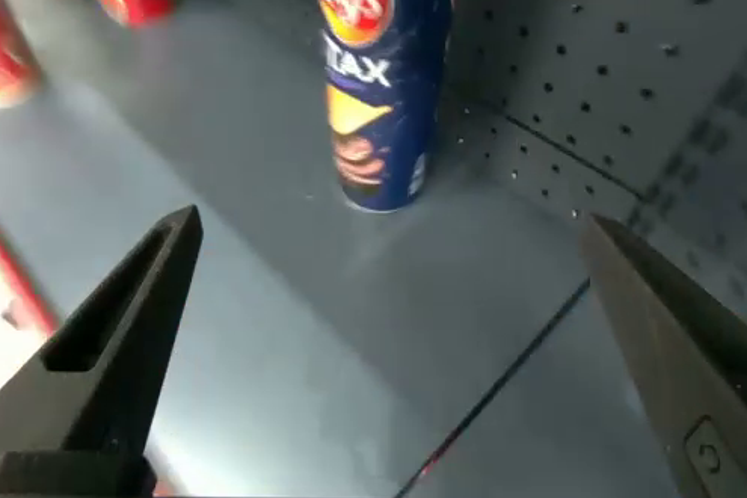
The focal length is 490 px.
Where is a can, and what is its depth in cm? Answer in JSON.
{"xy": [385, 5], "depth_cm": 22.0}
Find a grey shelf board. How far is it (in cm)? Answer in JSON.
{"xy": [362, 316], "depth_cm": 32.9}
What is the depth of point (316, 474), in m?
0.276
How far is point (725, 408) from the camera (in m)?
0.074
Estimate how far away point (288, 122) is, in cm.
43.4
